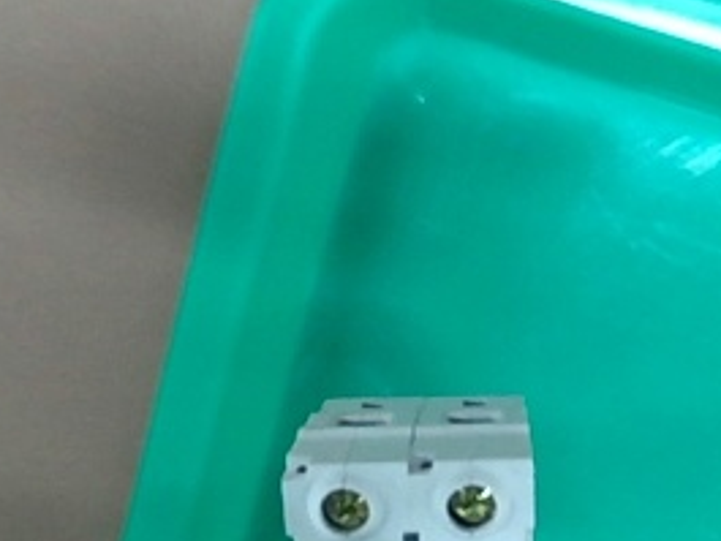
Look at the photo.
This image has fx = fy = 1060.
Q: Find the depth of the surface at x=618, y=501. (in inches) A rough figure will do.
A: 10 inches
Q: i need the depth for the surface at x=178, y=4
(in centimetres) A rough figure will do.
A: 26 centimetres
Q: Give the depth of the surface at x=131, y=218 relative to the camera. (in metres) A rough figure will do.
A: 0.27 metres
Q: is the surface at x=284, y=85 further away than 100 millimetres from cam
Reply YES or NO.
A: YES
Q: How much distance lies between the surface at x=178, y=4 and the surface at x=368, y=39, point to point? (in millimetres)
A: 50 millimetres
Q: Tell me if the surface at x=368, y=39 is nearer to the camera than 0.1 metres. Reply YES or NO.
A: NO
